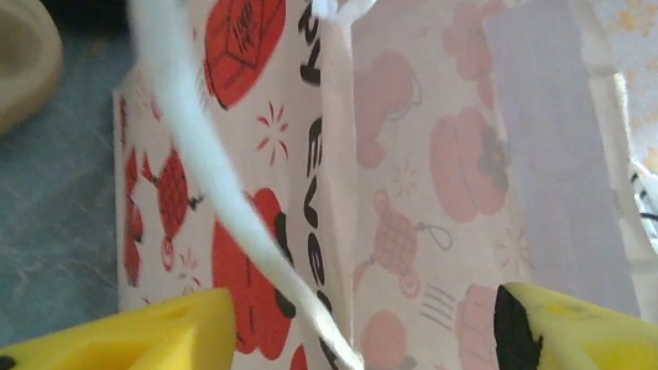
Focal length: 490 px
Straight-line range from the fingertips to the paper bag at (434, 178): 6.6 inches.
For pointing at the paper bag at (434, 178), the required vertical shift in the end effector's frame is down.
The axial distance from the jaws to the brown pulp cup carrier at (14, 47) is 6.7 inches.
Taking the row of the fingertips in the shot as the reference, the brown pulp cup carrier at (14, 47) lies above it.
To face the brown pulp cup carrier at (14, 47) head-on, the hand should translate 7.1 inches left and 0.1 inches up.
